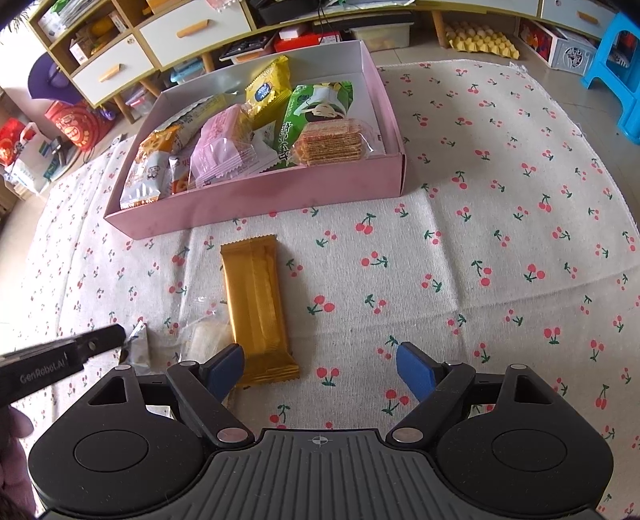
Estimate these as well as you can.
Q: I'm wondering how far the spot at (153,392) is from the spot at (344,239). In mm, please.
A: 160
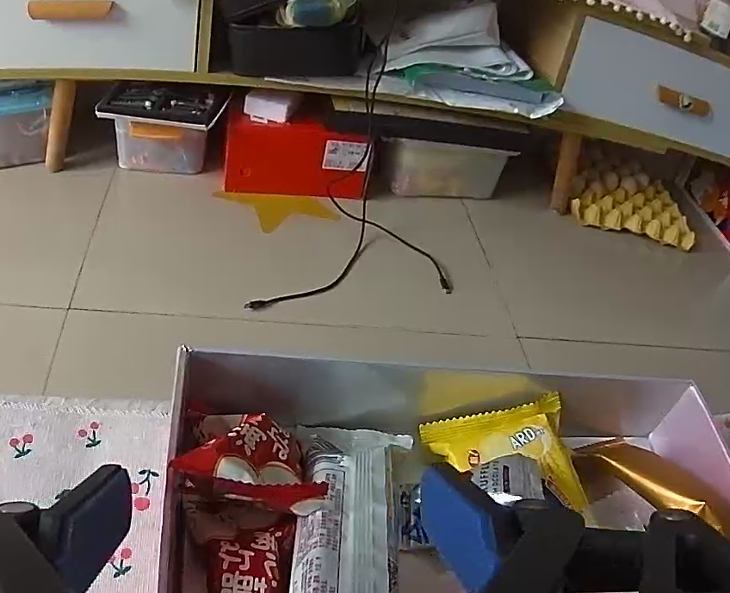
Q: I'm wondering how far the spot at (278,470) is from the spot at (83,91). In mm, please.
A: 909
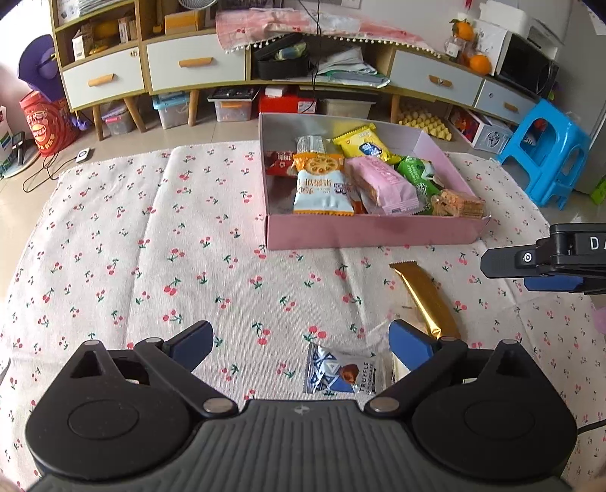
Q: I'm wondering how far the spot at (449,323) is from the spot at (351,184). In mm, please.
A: 173
